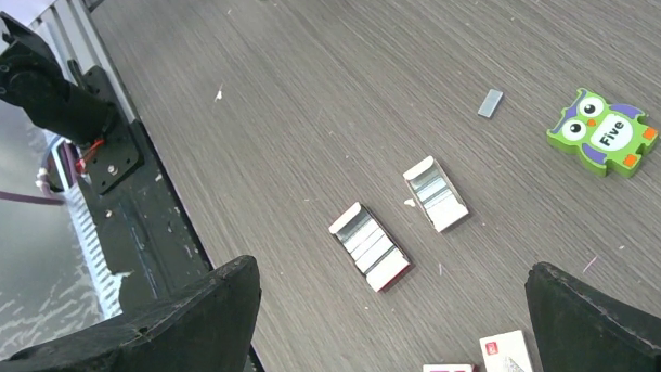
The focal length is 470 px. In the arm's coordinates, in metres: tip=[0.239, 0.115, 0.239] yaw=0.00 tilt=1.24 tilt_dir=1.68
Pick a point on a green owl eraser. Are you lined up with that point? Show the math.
Green owl eraser: at (603, 131)
Where the gripper would land if lowered vertically: (485, 323)
Gap right in the image ≈ 0.102 m
Gap up in the image ≈ 0.135 m
Image right, in the arm's axes = (cos(yaw), sin(yaw)) = (cos(0.00), sin(0.00)) = (1.000, 0.000)
Image up, in the arm's axes = (-sin(yaw), cos(yaw)) = (0.000, 1.000)
Move = gap right * image right + gap up * image up = 0.102 * (1.000, 0.000) + 0.135 * (0.000, 1.000) = (0.102, 0.135) m
New position = tip + move = (0.239, 0.115) + (0.102, 0.135) = (0.341, 0.250) m
Length of the move = sqrt(0.102^2 + 0.135^2) = 0.169 m
Lined up (within 0.02 m)? 0.169 >= 0.02, so no
